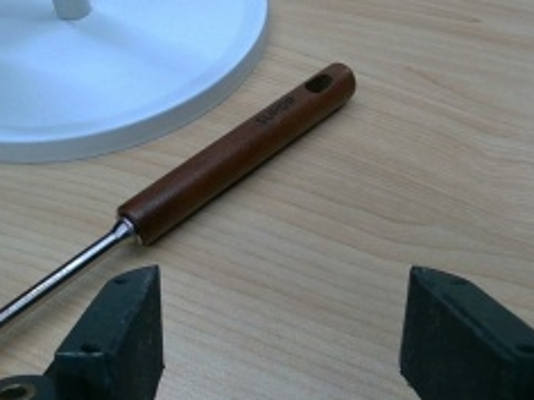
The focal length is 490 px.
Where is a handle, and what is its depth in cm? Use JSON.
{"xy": [216, 168], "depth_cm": 19.1}
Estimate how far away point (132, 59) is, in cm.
23.8
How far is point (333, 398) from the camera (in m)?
0.154
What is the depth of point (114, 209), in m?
0.200
